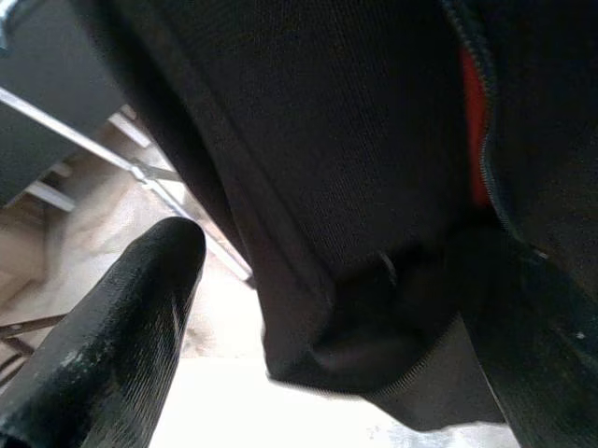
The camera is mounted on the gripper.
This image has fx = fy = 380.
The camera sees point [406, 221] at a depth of 9.5 centimetres.
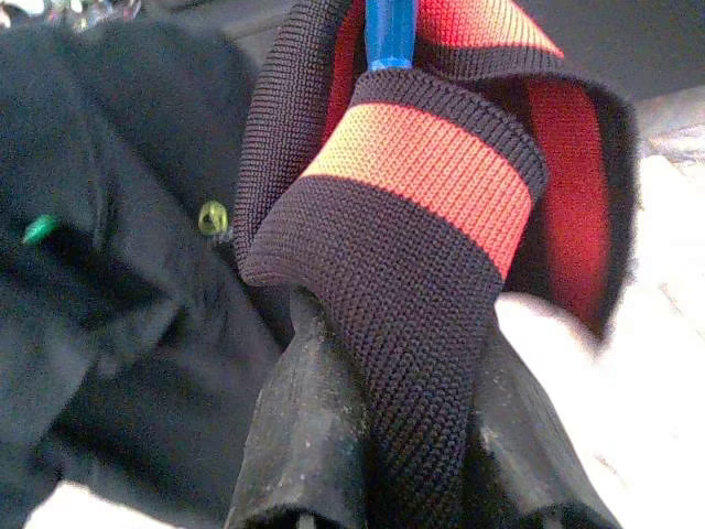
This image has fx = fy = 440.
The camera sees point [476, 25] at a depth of 7.5 centimetres.
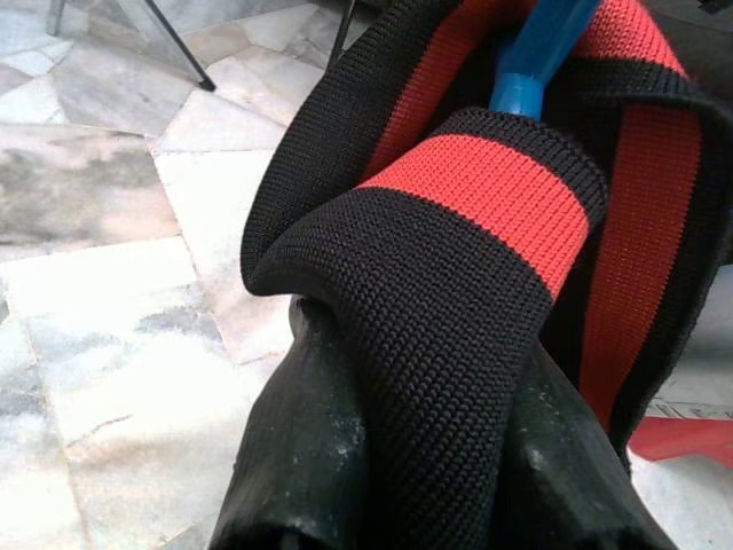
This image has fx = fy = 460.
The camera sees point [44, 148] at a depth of 93.1 centimetres.
